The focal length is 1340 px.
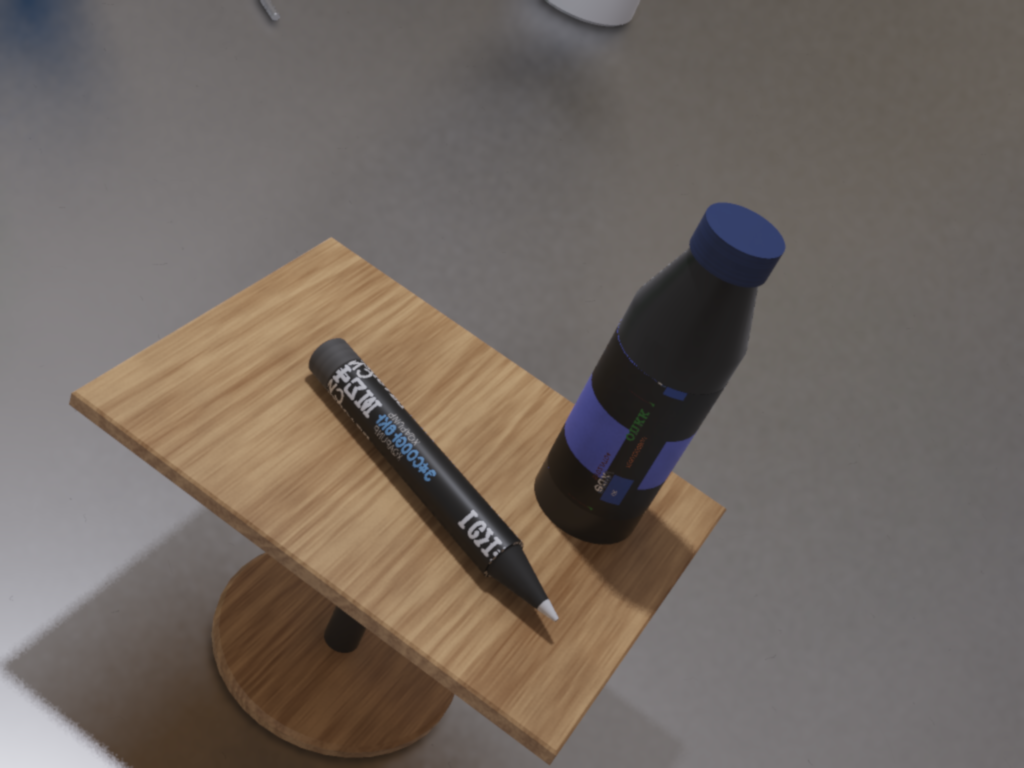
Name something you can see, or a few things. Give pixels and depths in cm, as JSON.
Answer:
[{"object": "bottle", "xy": [658, 378], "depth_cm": 47.2}]

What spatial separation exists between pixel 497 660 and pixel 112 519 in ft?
0.772

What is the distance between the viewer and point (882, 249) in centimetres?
109.7

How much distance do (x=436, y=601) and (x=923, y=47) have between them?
4.006 feet

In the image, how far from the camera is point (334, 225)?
2.770 feet

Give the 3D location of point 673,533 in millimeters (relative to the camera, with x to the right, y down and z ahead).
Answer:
(66, 61, 547)

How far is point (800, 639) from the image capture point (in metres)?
0.722

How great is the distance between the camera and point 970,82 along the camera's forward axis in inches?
57.84

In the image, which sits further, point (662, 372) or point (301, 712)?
point (301, 712)

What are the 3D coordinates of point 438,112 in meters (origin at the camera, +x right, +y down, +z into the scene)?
(-0.055, -0.202, 0.996)

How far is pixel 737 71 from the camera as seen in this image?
1257 mm

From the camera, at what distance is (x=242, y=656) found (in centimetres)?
57.6

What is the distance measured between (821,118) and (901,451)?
0.463 metres

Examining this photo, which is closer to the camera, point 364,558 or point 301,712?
point 364,558

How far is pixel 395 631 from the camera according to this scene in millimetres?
458

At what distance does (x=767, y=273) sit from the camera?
1.490 feet

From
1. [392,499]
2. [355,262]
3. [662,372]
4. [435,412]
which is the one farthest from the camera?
[355,262]

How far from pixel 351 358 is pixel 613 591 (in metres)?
0.136
